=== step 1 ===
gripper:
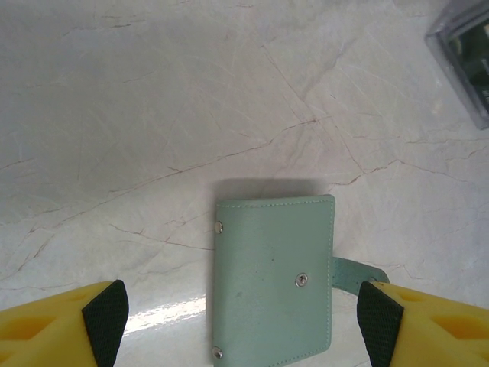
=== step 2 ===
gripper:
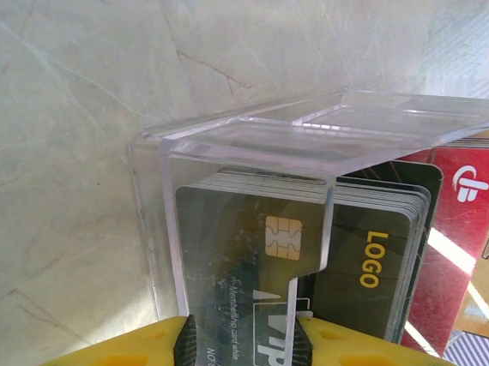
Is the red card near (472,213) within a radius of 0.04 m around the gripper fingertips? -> No.
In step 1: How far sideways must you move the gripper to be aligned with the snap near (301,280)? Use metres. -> 0.04 m to the right.
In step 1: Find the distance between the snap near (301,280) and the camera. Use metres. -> 0.18 m.
